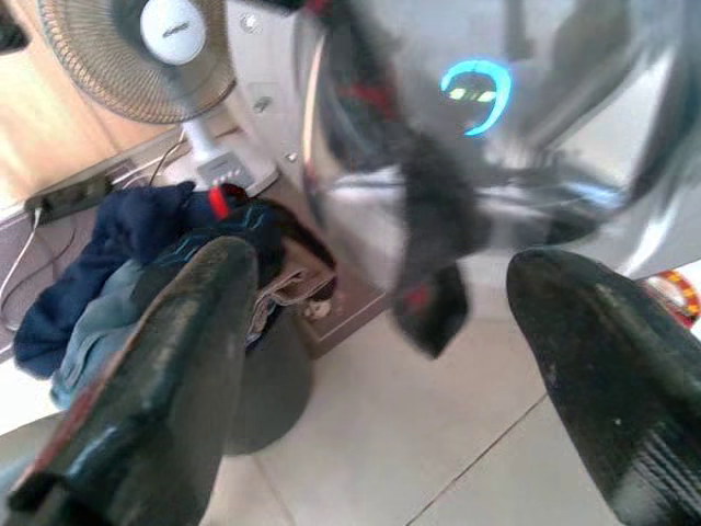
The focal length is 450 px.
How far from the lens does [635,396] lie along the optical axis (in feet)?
0.206

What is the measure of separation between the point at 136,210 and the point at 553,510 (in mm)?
611

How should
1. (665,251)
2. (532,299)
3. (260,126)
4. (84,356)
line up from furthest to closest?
(260,126) → (84,356) → (665,251) → (532,299)

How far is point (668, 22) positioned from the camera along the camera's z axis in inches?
8.59

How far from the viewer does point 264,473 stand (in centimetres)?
64.4

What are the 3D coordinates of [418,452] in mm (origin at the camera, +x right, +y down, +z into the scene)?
(93, 276, 629)

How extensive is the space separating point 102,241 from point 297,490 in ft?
1.371

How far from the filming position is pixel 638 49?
22.3 centimetres

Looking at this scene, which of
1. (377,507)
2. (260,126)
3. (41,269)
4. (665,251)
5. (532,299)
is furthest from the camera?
(41,269)

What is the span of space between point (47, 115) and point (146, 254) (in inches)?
32.91

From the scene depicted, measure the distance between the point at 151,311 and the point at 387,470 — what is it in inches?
24.69

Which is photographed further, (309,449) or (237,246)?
(309,449)

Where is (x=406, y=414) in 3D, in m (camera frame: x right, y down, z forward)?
(0.080, 0.235, 0.665)

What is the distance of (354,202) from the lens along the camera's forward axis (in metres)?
0.316

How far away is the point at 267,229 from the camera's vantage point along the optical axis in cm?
48.2

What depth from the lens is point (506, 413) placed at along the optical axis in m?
0.643

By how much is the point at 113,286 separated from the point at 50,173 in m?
0.873

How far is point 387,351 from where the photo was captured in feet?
2.444

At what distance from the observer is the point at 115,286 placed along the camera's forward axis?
17.60 inches

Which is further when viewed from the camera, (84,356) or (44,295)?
(44,295)

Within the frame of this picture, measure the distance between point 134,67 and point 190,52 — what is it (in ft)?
0.346

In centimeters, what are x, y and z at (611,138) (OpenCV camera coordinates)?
(13.9, -6.3, 24.0)

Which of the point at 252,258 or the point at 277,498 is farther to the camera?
the point at 277,498
